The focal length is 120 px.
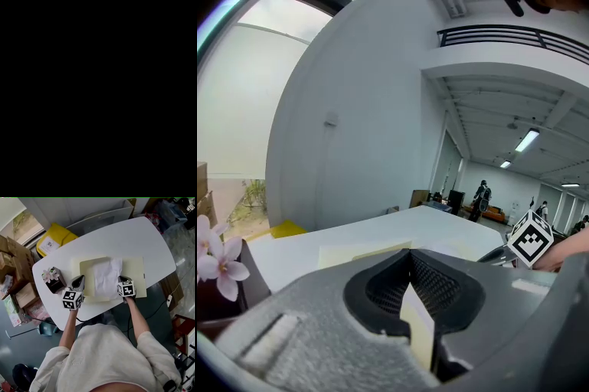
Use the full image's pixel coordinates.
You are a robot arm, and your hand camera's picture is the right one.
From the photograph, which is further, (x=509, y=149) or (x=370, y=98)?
(x=509, y=149)

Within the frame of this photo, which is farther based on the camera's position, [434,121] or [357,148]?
[434,121]

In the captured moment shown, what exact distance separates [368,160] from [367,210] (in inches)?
20.23

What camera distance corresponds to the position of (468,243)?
0.416m

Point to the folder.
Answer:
(419, 328)

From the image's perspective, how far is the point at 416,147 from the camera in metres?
1.525

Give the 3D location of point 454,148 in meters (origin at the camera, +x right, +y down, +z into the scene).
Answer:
(2.026, -1.610, 3.344)

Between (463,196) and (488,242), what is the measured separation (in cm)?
306.2

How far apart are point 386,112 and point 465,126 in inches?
107.72

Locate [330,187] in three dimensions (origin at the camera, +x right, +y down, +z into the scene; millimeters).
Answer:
(-486, -61, 856)

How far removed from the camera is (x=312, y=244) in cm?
28.5

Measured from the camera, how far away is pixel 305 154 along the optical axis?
0.650 meters

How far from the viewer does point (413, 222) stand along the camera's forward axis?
0.568m

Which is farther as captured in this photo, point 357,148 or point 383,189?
point 383,189

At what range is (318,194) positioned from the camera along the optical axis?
31.43 inches

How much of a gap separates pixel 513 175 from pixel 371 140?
19.362 ft

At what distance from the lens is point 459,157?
4143 millimetres

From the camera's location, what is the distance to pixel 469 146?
3.674 meters
